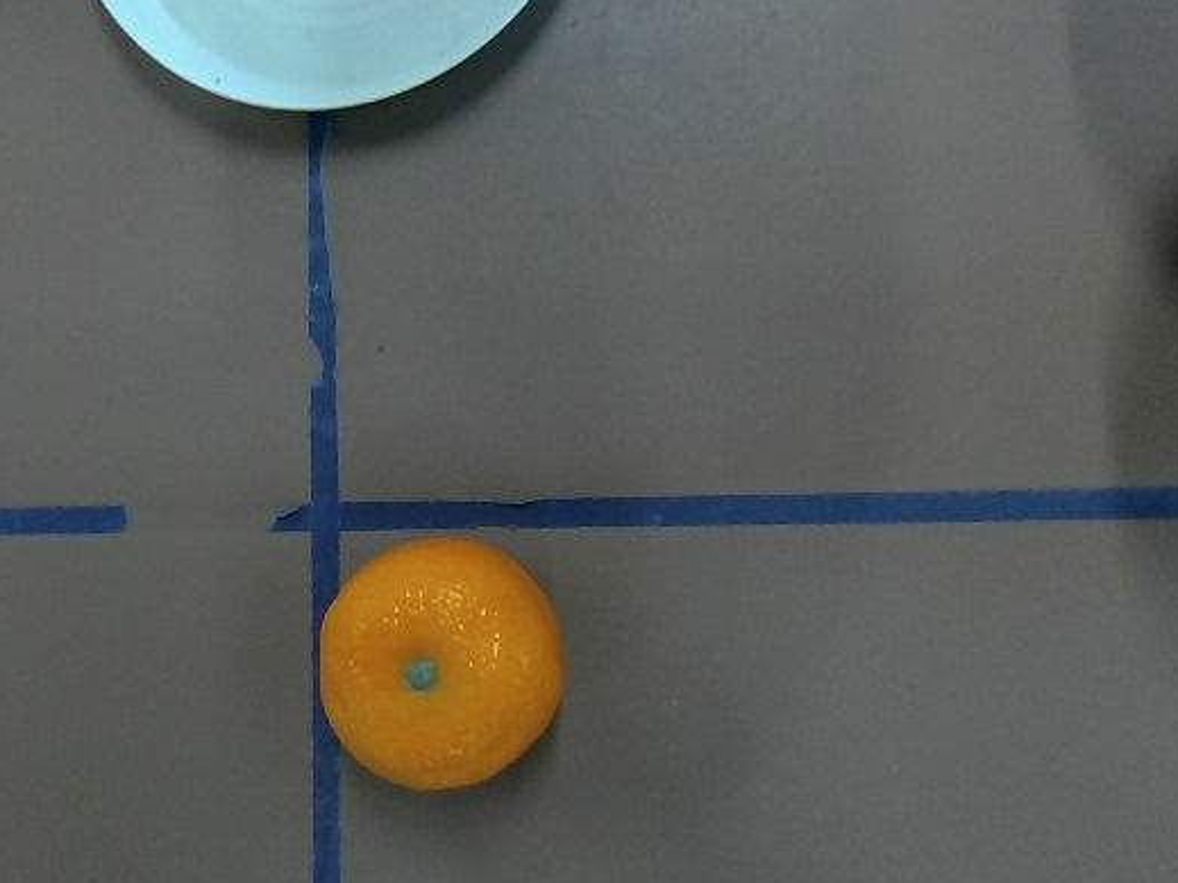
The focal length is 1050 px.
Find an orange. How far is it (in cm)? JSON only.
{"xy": [443, 661], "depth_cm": 30.0}
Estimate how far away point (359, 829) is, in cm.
35.2
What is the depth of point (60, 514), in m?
0.376
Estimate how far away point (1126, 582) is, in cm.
32.5
